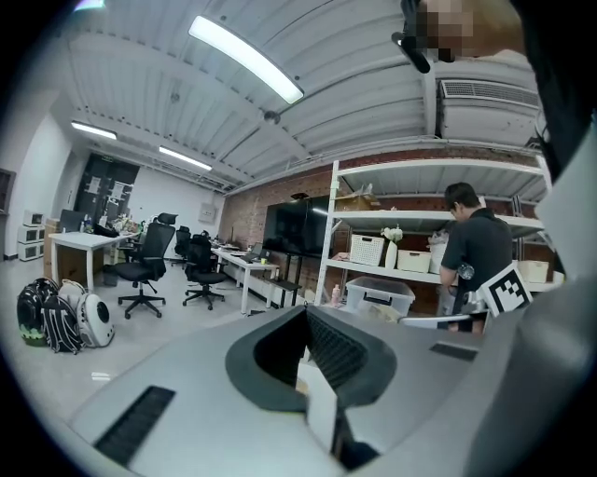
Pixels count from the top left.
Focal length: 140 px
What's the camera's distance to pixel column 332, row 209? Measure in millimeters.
Looks like 1234 millimeters.
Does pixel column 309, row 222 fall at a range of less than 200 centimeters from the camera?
Yes.
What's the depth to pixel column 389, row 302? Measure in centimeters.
It's 69 centimeters away.
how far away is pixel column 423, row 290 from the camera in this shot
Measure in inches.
It's about 44 inches away.
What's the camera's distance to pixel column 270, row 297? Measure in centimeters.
It's roughly 217 centimeters from the lens.
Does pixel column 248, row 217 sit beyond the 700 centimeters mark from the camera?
No.
